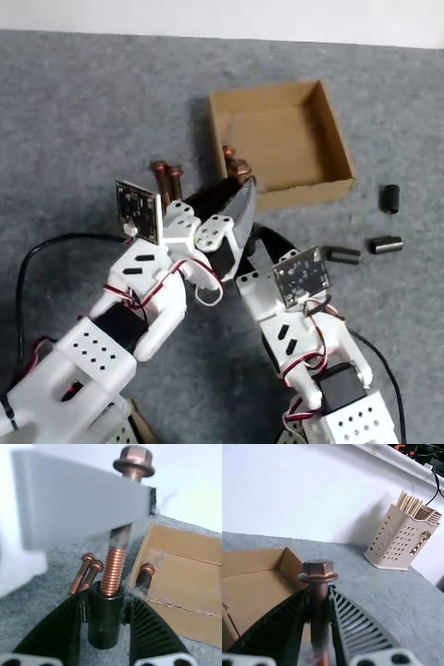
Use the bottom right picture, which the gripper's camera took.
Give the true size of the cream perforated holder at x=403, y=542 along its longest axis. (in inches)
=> 8.8 in
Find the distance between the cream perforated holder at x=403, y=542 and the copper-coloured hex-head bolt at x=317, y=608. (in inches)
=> 20.5 in
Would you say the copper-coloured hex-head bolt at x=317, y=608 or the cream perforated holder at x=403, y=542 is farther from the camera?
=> the cream perforated holder
